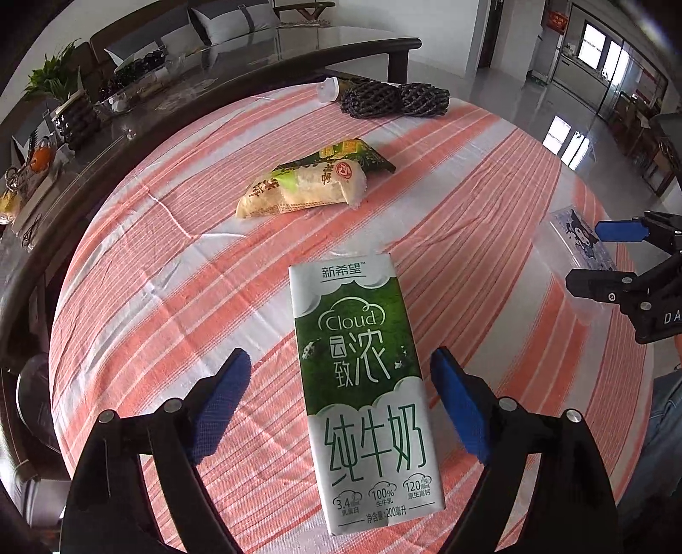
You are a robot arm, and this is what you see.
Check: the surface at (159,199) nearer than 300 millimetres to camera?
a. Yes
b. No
a
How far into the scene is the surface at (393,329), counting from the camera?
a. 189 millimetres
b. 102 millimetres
b
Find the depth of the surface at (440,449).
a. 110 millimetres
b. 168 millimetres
a
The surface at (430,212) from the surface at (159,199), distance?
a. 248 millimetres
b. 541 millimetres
a
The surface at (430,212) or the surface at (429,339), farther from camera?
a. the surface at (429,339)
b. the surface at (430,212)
b
